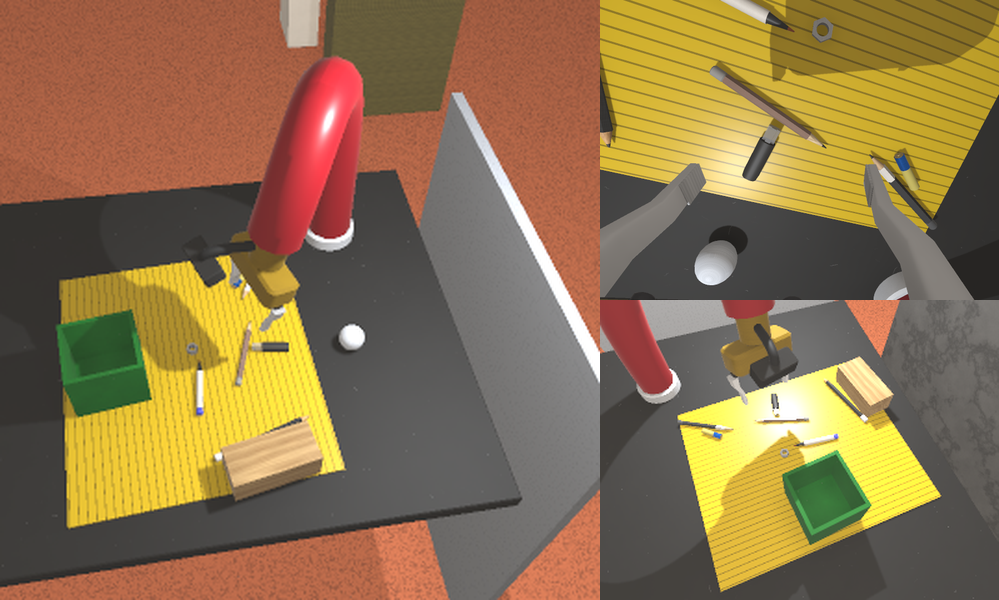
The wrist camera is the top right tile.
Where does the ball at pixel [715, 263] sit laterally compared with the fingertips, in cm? Probably 8.2 centimetres to the left.
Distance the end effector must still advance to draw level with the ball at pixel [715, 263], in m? 0.023 metres along the approach axis.
